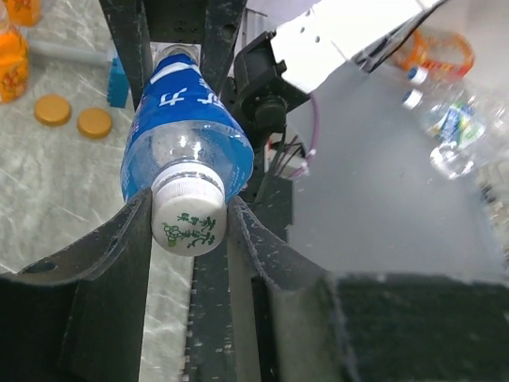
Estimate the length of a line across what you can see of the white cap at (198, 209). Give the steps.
Physical span ≈ 2.7 cm
Opposite edges: (152, 209), (226, 209)
Span in the image = 226 − 152 = 74 px
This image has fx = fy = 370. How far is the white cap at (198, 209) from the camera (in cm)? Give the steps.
Depth = focal length × physical span ÷ span in the image = 370 × 2.7 ÷ 74 = 13.5 cm
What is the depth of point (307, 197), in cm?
49.9
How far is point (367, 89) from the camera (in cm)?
67.2
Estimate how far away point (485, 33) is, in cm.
75.1
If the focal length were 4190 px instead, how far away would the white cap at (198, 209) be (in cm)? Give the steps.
Depth = focal length × physical span ÷ span in the image = 4190 × 2.7 ÷ 74 = 152.9 cm
